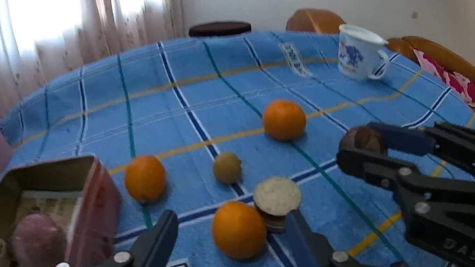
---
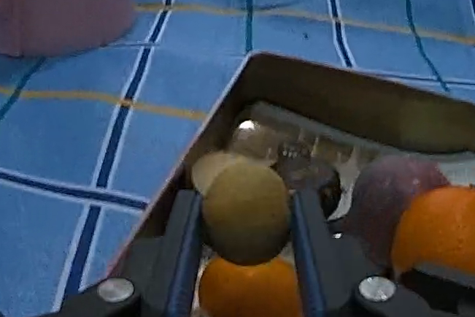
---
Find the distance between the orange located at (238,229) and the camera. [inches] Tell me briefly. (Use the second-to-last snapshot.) Approximately 4.8 inches.
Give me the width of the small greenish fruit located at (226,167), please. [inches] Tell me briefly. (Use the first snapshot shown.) Close to 1.0 inches.
